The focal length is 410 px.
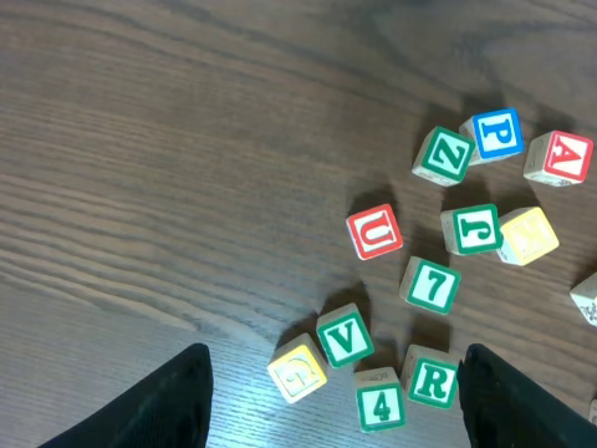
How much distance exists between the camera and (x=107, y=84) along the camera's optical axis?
31.2 cm

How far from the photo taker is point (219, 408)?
0.989 feet

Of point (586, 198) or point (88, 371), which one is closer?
point (586, 198)

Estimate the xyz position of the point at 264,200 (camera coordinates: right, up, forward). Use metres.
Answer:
(-0.024, 0.017, 0.301)

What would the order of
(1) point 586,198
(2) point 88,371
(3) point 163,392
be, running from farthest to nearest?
(2) point 88,371 → (1) point 586,198 → (3) point 163,392

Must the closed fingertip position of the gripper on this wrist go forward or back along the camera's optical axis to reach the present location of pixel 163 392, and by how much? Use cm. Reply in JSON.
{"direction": "back", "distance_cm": 2.0}

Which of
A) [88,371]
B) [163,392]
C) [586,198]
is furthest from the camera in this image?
[88,371]

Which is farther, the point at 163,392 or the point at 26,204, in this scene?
the point at 26,204

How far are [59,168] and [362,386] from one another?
0.271m

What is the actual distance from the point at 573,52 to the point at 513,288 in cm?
18.1

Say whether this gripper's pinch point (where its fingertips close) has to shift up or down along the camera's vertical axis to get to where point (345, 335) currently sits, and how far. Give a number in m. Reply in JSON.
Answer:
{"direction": "down", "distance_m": 0.039}

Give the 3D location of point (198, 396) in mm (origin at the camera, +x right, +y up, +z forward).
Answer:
(-22, -38, 91)

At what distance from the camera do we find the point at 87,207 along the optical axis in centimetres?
31.2

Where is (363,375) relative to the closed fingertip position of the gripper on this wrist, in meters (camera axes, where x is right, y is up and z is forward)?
(0.040, -0.074, 0.189)

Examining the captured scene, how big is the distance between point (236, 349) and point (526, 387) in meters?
0.257

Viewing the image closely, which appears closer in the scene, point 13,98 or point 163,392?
point 163,392

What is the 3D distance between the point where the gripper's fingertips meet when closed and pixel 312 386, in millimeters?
186

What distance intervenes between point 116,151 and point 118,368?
0.161m

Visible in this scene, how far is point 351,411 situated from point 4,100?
1.137 feet

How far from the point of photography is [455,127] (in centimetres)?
29.0

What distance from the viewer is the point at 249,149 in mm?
302

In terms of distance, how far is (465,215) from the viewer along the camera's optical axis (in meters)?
0.259

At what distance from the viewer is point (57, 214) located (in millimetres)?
314

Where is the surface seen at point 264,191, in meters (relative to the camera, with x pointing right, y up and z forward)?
(-0.024, 0.024, 0.301)

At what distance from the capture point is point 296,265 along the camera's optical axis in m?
0.298

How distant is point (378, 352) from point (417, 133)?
16.4cm

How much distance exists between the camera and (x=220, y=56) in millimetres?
305
